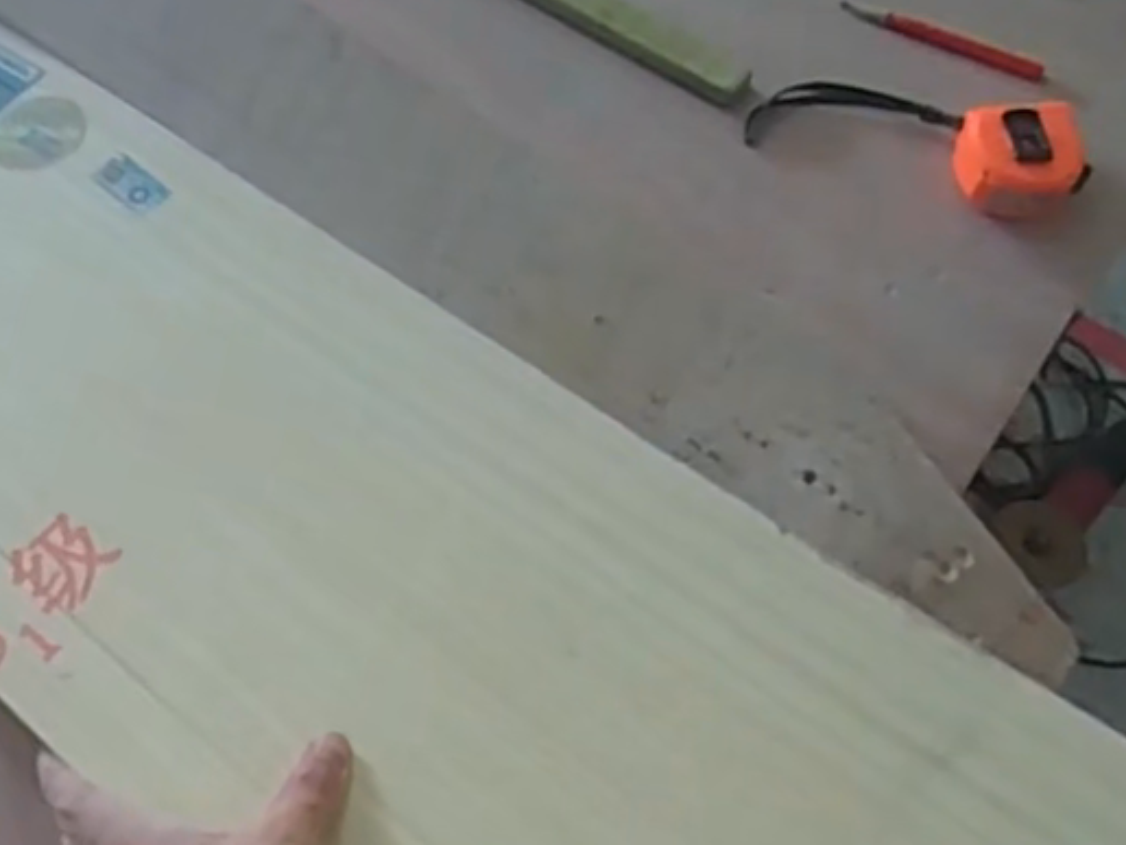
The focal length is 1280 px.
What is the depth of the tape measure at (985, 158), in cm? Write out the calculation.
Endpoints: (742, 134), (1090, 165)
True size ~ 20.3 cm
Size in pixels = sqrt((1090 - 742)**2 + (165 - 134)**2) = 349 px
Distance from the camera = focal length * true size / size in pixels = 1280 * 20.3 / 349 = 74.5 cm
